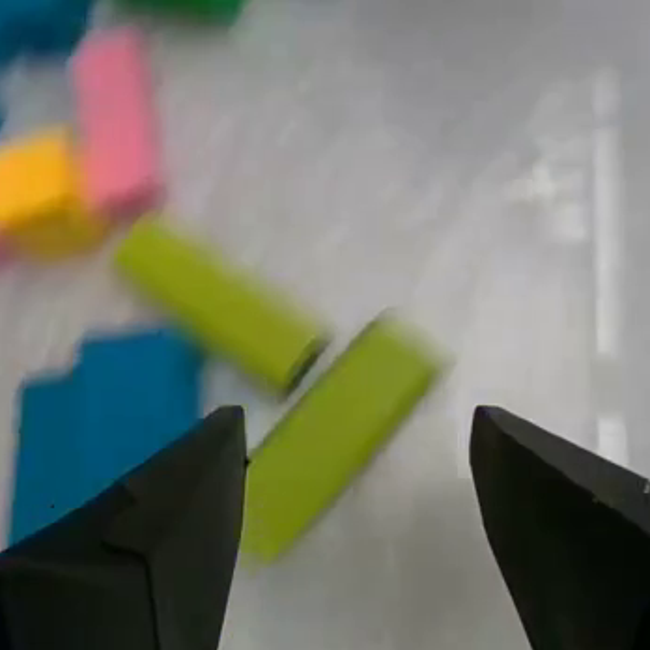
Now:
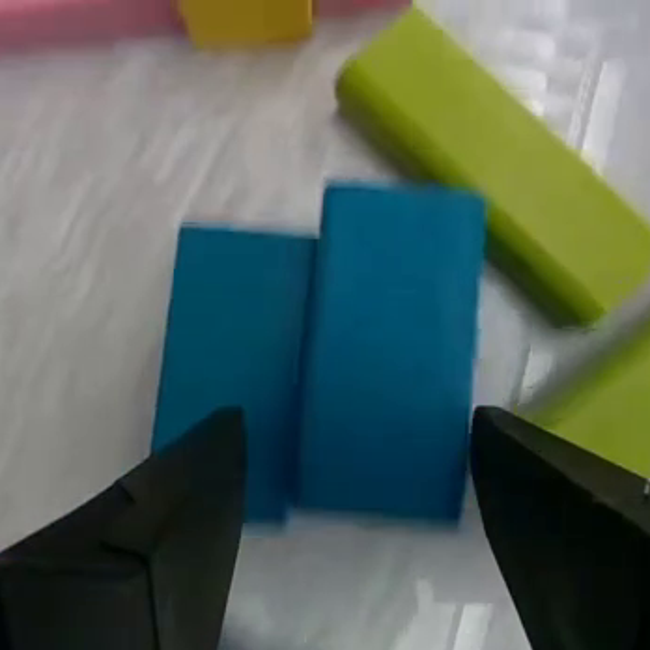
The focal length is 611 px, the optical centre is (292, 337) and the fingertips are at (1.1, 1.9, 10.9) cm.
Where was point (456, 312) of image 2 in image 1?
[173, 410]
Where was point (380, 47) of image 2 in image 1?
[132, 240]
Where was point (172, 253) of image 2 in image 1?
[19, 406]
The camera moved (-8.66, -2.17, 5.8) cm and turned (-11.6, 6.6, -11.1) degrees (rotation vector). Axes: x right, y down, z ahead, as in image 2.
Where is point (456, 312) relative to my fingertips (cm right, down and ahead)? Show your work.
In image 1: (173, 410)
Lens distortion: small
Corrected for the turn = (173, 410) rotated by (11.6, -6.6, 11.1) degrees = (98, 255)
Shift in x = 98 - 456 = -358 px
Pixels from centre = 98 - 292 = -194 px
Depth = (focal length · move right - pixels from centre · move ahead) / shift = (611 · (-8.66) - (-194) · 5.8) / (-358) = (-5291.26 - (-1125.2)) / (-358) = -4166.06 / (-358) = 11.6 cm
Right of the camera = (x - centre x) · depth / focal length = (456 - 292) · 11.6 / 611 = 3.1 cm
Down from the camera = (y - centre y) · depth / focal length = (312 - 337) · 11.6 / 611 = -0.5 cm
From the fingertips = (right, down, depth) - fingertips = (3.1, -0.5, 11.6) - (1.1, 1.9, 10.9) = (2.0, -2.4, 0.7) cm
Is that point where the fingertips would close? no
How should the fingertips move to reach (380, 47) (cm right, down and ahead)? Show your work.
In image 1: (132, 240)
Lens distortion: small
Corrected for the turn = (132, 240) rotated by (11.6, -6.6, 11.1) degrees = (79, 61)
Shift in x = 79 - 380 = -301 px
Pixels from centre = 79 - 292 = -213 px
Depth = (focal length · move right - pixels from centre · move ahead) / shift = (611 · (-8.66) - (-213) · 5.8) / (-301) = (-5291.26 - (-1235.4)) / (-301) = -4055.86 / (-301) = 13.5 cm
Right of the camera = (x - centre x) · depth / focal length = (380 - 292) · 13.5 / 611 = 1.9 cm
Down from the camera = (y - centre y) · depth / focal length = (47 - 337) · 13.5 / 611 = -6.4 cm
From the fingertips = (right, down, depth) - fingertips = (1.9, -6.4, 13.5) - (1.1, 1.9, 10.9) = (0.8, -8.3, 2.6) cm
Is that point where the fingertips would close? no
